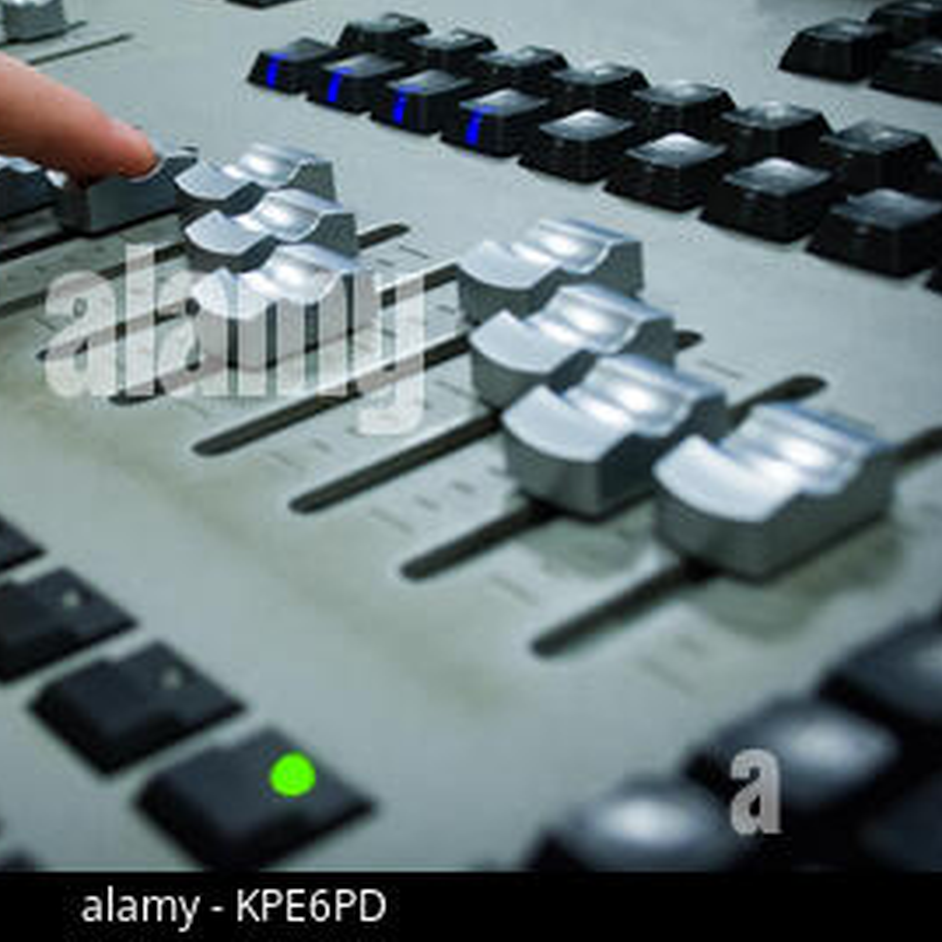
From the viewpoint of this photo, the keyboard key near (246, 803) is 22.8 cm away.
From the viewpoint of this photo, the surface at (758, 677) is 23.8 cm away.
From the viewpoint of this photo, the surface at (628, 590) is 25.1 cm away.
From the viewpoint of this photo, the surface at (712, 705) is 23.6 cm away.
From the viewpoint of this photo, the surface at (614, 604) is 25.0 cm away.
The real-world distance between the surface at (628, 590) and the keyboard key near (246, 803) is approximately 4.9 cm.
